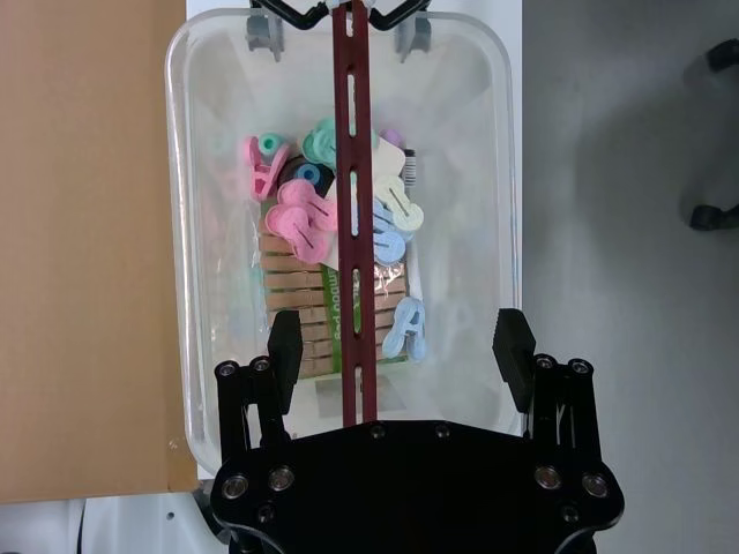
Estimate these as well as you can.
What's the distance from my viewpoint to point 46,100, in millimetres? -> 400 mm.
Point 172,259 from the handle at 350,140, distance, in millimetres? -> 267 mm.
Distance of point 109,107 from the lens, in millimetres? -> 407 mm.
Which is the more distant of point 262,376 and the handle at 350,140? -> The handle at 350,140.
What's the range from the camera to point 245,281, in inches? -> 14.7 in.
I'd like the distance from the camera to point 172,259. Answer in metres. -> 0.422 m.
